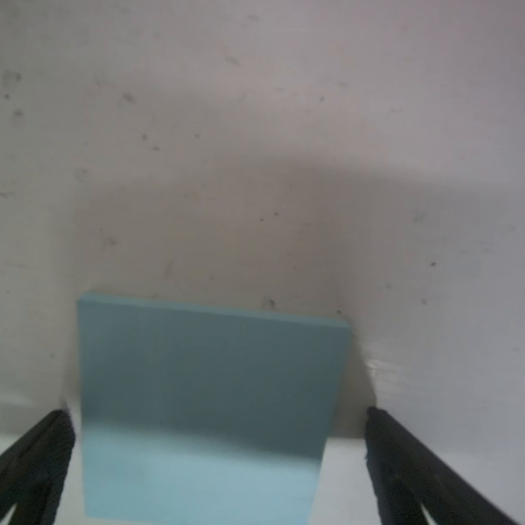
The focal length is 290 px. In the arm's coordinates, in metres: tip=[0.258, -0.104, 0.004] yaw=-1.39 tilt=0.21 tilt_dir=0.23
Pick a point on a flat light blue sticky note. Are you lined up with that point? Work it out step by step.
Flat light blue sticky note: pixel (210, 363)
Where the gripper would land: (225, 425)
Error right in the picture ≈ -0.005 m
Error up in the picture ≈ 0.024 m
Picture right, in the arm's axes = (cos(yaw), sin(yaw)) = (cos(-1.39), sin(-1.39)) = (0.180, -0.984)
Picture up, in the arm's axes = (-sin(yaw), cos(yaw)) = (0.984, 0.180)
Move = error right · picture right + error up · picture up = -0.005 · (0.180, -0.984) + 0.024 · (0.984, 0.180) = (0.023, 0.009) m
New position = tip + move = (0.258, -0.104) + (0.023, 0.009) = (0.281, -0.095) m
Length of the move = √(0.023² + 0.009²) = 0.025 m
Lined up (within 0.02 m)? 0.025 ≥ 0.02, so no
